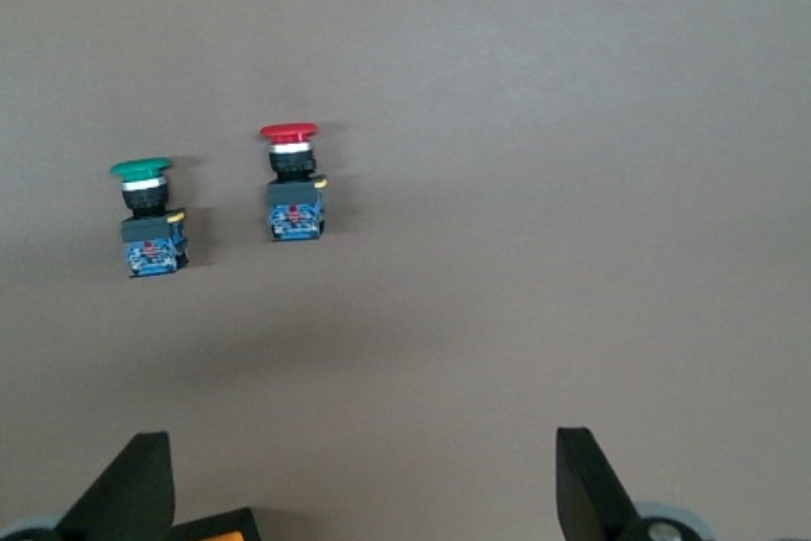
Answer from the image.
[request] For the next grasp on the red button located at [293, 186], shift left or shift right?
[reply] Left.
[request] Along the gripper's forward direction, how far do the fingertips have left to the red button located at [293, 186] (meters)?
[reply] 0.275 meters.
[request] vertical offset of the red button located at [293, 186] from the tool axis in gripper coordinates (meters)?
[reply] Up: 0.040 meters.
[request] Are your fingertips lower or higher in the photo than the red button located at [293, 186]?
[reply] Lower.
